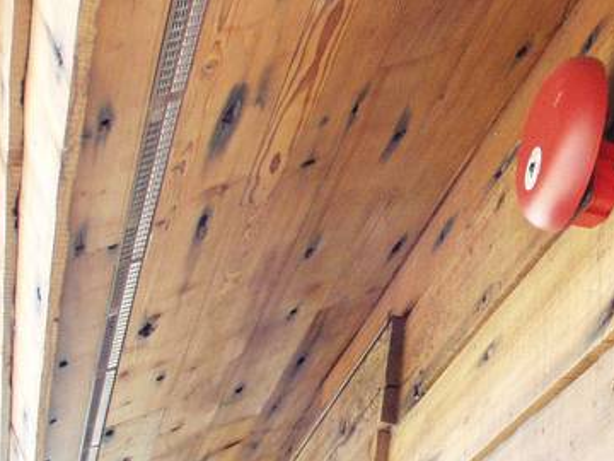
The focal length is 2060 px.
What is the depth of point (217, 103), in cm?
269.4
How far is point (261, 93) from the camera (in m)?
2.716
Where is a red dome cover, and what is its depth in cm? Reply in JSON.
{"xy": [561, 142], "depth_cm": 234.1}
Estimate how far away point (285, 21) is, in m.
2.544
